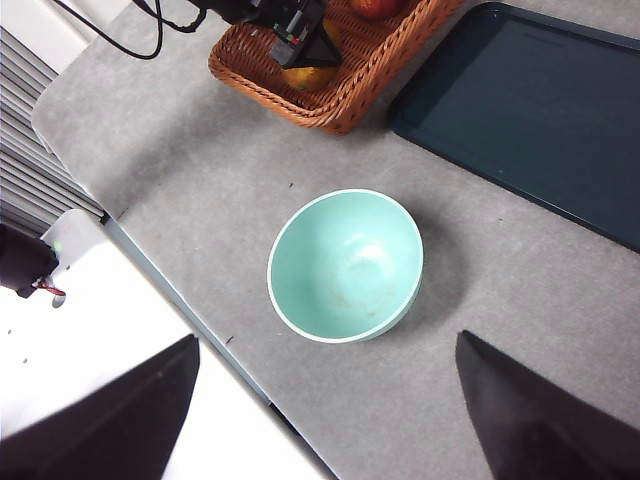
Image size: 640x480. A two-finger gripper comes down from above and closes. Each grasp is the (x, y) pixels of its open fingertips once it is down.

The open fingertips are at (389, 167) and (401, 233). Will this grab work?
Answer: No

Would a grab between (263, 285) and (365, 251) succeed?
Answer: Yes

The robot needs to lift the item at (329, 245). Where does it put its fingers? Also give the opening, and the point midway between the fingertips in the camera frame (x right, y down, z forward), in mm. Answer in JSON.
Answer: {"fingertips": [[286, 335], [335, 291]], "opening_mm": 50, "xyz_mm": [-13, 58, 345]}

